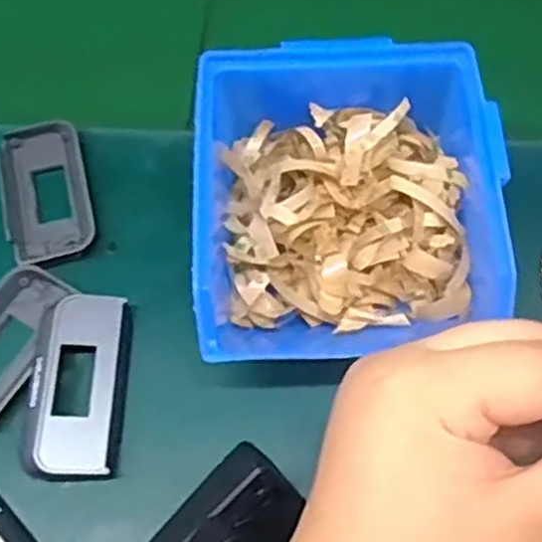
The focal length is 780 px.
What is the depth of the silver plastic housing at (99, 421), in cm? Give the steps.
Edge pixels: (84, 293), (67, 480)
Real span ≈ 7.8 cm
Span in pixels = √((84 - 67)² + (480 - 293)²) = 188 px
Distance from the camera = focal length × real span / span in pixels = 780 × 7.8 / 188 = 32.4 cm
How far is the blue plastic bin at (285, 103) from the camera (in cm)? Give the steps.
Edge pixels: (191, 200), (505, 200)
Real span ≈ 13.8 cm
Span in pixels = 505 - 191 = 314 px
Distance from the camera = focal length × real span / span in pixels = 780 × 13.8 / 314 = 34.3 cm
